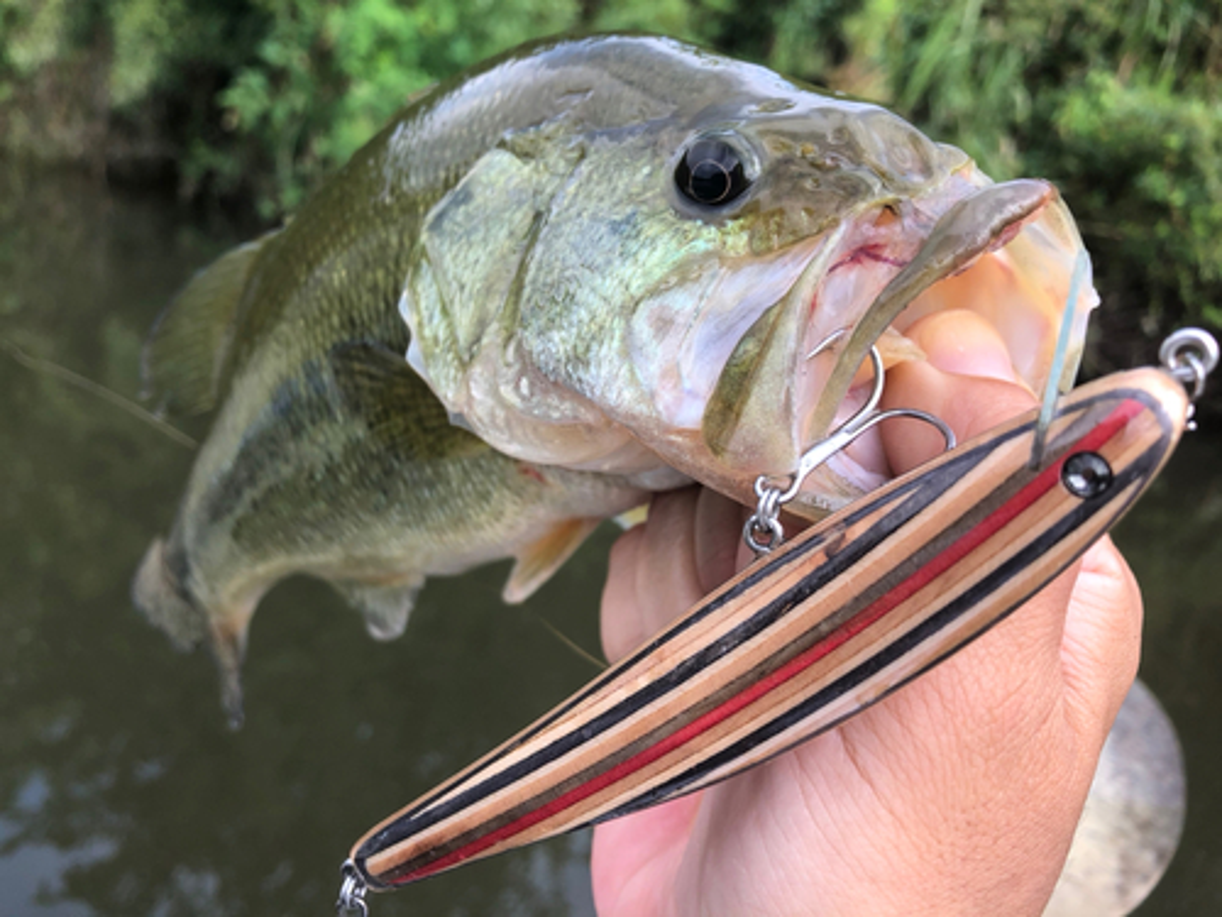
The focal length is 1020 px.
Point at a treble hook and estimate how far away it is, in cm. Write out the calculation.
Position in the image: (824, 453)
Endpoints: (744, 539), (883, 368)
Apparent size = √((883 − 744)² + (539 − 368)²) = 220 px
True size ≈ 3.4 cm
Distance = focal length × true size ÷ apparent size = 1020 × 3.4 ÷ 220 = 15.8 cm
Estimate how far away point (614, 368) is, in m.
0.180
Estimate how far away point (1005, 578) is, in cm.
12.6
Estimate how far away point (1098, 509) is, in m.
0.120
